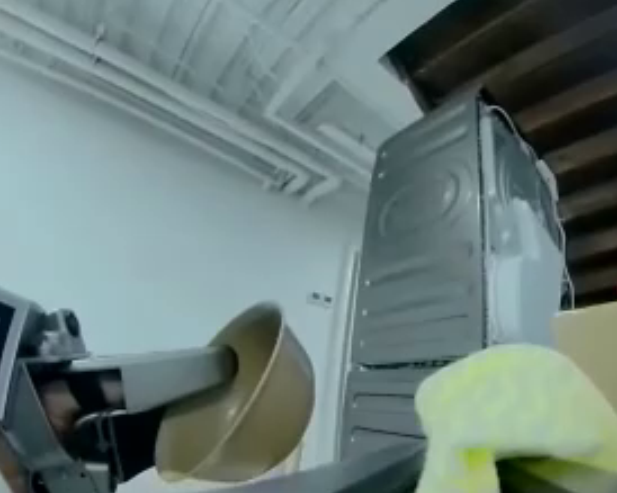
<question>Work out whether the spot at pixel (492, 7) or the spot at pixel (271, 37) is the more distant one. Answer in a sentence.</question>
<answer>From the camera's viewpoint, the farther of the spot at pixel (492, 7) and the spot at pixel (271, 37) is the spot at pixel (271, 37).</answer>
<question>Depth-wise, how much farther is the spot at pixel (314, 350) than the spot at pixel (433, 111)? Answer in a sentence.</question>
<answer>The spot at pixel (314, 350) sits deeper in the scene than the spot at pixel (433, 111), by 1.45 metres.</answer>
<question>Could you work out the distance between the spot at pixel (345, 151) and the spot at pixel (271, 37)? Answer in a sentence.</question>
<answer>Measured in 3D, the distance from the spot at pixel (345, 151) to the spot at pixel (271, 37) is 0.82 metres.</answer>
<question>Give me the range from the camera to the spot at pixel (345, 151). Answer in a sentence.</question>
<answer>The camera is separated from the spot at pixel (345, 151) by 2.22 metres.</answer>
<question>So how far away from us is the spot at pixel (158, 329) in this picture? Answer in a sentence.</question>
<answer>The image puts the spot at pixel (158, 329) at a depth of 2.07 metres.</answer>
